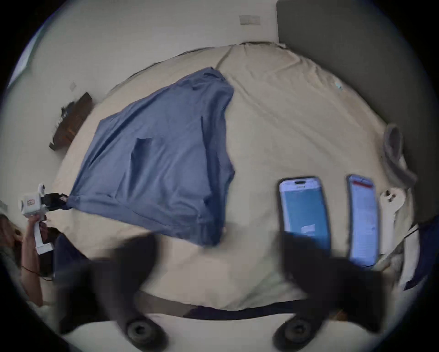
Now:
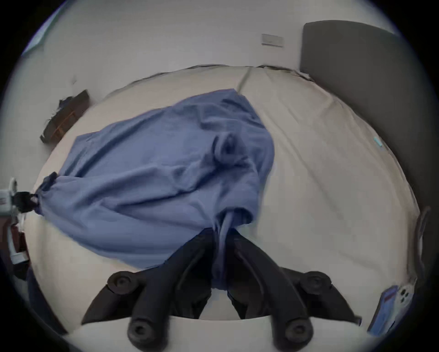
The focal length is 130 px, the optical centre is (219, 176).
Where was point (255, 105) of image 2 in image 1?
[227, 73]
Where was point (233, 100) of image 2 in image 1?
[210, 73]
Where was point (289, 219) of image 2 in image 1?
[235, 115]
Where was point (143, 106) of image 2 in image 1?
[151, 89]
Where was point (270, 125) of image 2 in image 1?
[233, 82]
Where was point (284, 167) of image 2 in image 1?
[235, 98]
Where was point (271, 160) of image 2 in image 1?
[229, 96]
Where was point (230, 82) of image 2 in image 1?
[212, 62]
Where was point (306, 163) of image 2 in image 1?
[250, 95]
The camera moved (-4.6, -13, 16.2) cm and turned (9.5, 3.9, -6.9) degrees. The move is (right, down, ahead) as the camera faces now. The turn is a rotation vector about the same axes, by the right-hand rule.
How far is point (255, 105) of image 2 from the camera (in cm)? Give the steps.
Same point in image 1: (227, 73)
Lens distortion: too large to triangulate
Depth ≈ 27.6 cm
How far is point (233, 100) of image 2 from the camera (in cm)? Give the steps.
Same point in image 1: (210, 73)
Lens distortion: too large to triangulate
Depth ≈ 24.8 cm
